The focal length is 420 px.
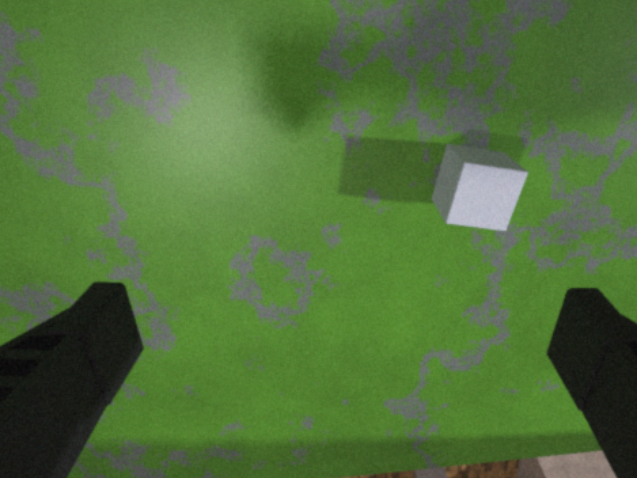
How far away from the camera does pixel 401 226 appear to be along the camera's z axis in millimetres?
218

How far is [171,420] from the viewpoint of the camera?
0.958ft

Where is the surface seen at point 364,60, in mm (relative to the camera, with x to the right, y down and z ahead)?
(20, -77, 180)

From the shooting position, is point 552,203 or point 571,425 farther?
point 571,425

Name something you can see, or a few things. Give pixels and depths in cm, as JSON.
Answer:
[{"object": "block", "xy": [477, 188], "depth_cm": 17.7}]

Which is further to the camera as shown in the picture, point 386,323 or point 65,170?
point 386,323

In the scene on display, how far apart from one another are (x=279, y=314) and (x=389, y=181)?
4.01 inches

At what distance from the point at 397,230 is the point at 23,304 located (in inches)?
8.34

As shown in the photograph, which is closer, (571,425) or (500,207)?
(500,207)

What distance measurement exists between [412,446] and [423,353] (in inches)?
3.62

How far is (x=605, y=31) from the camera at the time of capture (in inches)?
6.77

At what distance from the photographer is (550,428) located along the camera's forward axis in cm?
29.6

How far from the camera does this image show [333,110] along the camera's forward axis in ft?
0.63

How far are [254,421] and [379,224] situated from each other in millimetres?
171

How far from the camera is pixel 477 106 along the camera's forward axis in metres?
0.19

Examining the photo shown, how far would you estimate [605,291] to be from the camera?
0.24m

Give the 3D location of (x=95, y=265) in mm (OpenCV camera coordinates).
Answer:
(-118, 14, 233)

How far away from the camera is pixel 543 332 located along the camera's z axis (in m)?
0.25
